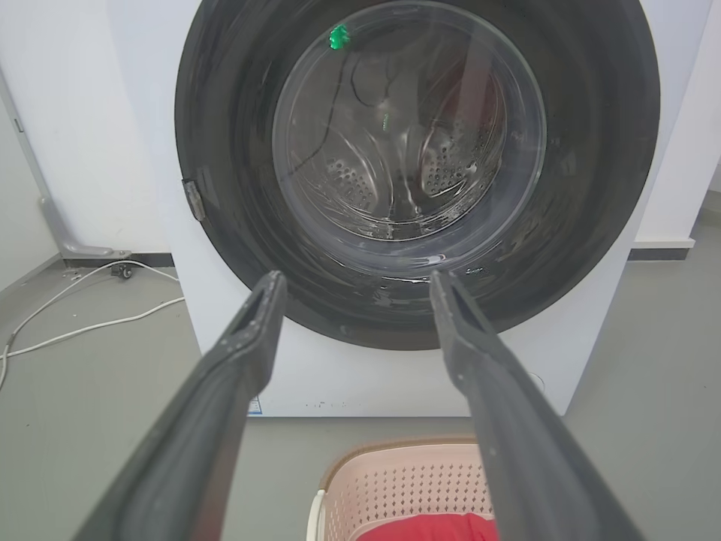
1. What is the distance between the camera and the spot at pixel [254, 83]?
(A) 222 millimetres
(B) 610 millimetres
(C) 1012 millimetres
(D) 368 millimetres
(D) 368 millimetres
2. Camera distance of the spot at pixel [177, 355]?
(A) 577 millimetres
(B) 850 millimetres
(B) 850 millimetres
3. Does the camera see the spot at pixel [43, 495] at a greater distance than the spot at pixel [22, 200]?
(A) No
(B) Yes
(A) No
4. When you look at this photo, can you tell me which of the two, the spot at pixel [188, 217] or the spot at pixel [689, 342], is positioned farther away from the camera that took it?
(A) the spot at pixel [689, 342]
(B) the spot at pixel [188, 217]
(A) the spot at pixel [689, 342]
